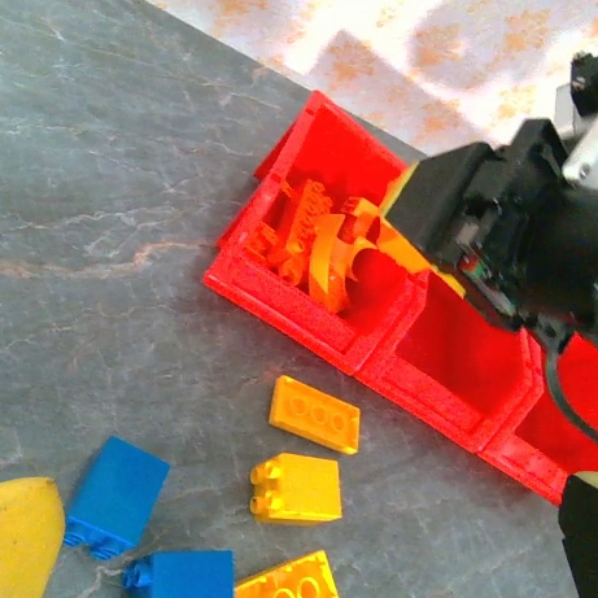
- In comparison with the blue brick at (113, 502), is the yellow brick at (302, 409) positioned left or right in the photo?
- Right
- which way does the blue brick at (113, 502) move in the image to get to the yellow brick at (302, 409), up or down?
- Up
- relative to the blue brick at (113, 502), is the yellow lego at (295, 487) left or right in the picture?
- Right
- So the gripper opens to 7.7 centimetres. Is the blue brick at (113, 502) too wide for it? True or false?
- False
- Looking at the gripper camera image, is the yellow lego at (295, 487) wider than 3 centimetres? True or false?
- True
- Moving the yellow brick at (302, 409) so it sits at the blue brick at (113, 502): farther from the camera, or closer to the camera?
- Closer
